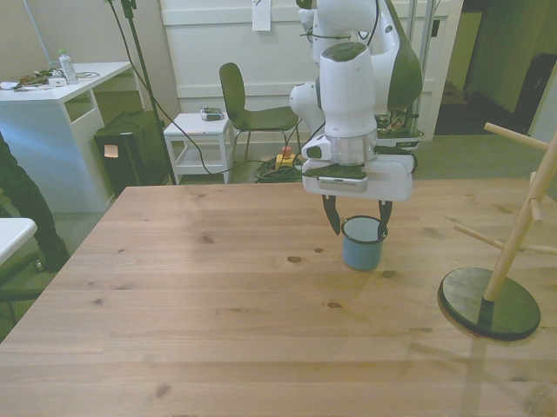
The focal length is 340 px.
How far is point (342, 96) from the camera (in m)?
0.514
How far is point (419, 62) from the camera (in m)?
0.569
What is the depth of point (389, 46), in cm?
61.3
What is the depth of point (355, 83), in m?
0.504
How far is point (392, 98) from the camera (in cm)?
58.3
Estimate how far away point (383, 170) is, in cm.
56.9
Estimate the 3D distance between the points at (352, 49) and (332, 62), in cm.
3.4
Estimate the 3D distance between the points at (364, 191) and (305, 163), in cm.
11.9
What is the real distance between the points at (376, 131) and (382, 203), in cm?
13.0
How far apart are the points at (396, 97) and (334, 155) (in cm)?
14.5
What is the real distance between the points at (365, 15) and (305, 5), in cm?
25.1
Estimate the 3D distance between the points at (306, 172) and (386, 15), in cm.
32.3
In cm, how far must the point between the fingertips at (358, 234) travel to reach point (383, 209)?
9.0
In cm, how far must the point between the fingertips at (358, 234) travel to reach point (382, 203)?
10.0
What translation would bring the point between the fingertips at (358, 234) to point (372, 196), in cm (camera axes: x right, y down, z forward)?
0.8, -7.2, -8.0
